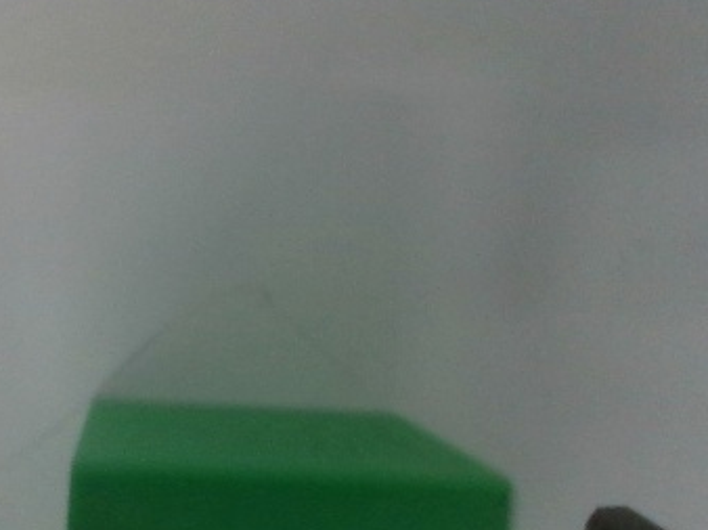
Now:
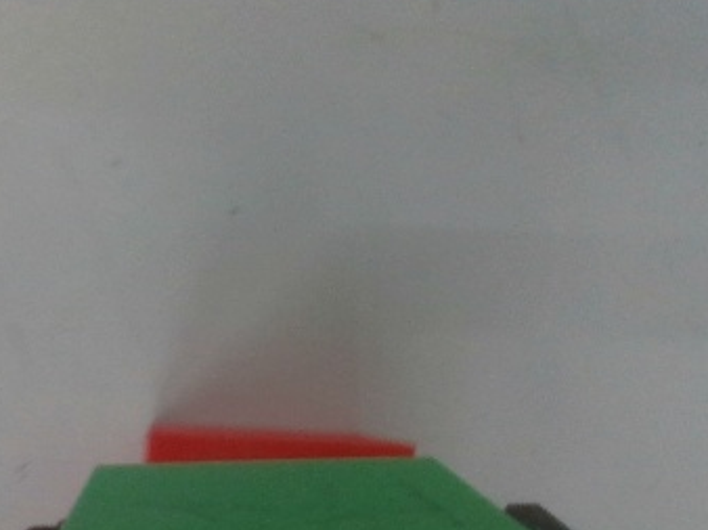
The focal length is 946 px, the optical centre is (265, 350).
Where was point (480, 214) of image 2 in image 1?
out of view
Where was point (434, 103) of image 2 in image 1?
out of view
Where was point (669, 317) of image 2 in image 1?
out of view
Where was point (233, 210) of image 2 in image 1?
out of view
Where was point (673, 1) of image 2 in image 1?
out of view
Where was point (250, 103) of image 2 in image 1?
out of view
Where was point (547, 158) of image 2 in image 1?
out of view
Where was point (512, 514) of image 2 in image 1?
on the gripper
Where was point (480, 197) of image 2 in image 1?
out of view
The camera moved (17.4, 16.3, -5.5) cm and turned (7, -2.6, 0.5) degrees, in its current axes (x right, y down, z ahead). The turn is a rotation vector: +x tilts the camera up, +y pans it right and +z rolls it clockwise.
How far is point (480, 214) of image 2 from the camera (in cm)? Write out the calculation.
In image 1: out of view, so can't triangulate
Depth by eye ≈ 22.5 cm
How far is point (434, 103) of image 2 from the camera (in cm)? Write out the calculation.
In image 1: out of view, so can't triangulate
Depth by eye ≈ 22.5 cm
